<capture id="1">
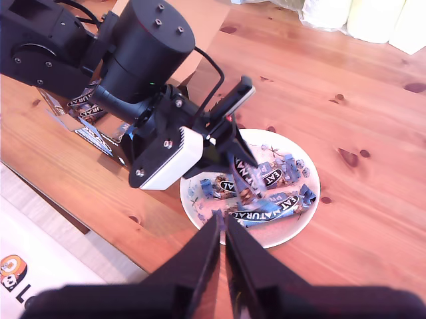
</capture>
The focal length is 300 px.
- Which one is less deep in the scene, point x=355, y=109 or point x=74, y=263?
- point x=74, y=263
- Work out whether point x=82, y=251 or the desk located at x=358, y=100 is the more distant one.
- the desk located at x=358, y=100
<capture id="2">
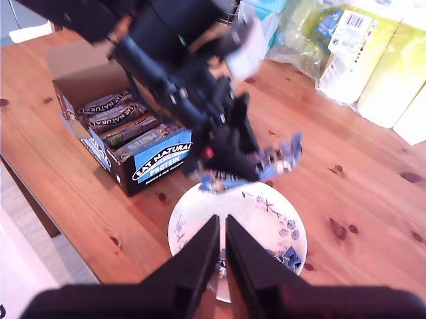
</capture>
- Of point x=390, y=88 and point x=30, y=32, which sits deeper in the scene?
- point x=30, y=32
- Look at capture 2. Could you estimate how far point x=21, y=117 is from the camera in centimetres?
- 57.2 cm
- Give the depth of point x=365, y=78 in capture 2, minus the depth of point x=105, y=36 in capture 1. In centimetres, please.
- 40.8 cm
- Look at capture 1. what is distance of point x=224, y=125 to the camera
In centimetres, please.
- 31.6 cm
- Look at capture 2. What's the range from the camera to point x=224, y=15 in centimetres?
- 24.5 cm
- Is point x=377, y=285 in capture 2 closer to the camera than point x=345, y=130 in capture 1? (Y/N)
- Y
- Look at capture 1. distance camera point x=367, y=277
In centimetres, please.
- 37.1 cm
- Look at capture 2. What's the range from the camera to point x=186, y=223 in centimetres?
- 44.2 cm
